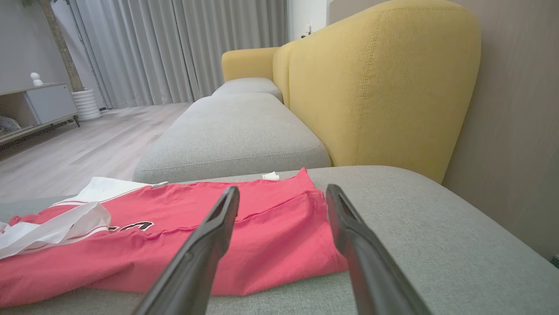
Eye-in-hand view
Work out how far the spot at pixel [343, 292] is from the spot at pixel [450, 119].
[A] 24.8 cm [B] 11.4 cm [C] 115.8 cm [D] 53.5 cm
[D] 53.5 cm
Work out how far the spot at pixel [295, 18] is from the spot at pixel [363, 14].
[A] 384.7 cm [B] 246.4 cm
[B] 246.4 cm
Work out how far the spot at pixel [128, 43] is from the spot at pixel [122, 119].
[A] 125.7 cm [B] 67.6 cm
[A] 125.7 cm
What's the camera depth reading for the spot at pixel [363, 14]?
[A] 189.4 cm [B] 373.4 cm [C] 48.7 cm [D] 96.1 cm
[C] 48.7 cm
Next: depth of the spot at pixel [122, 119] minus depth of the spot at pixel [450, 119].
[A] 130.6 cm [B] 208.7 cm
[B] 208.7 cm
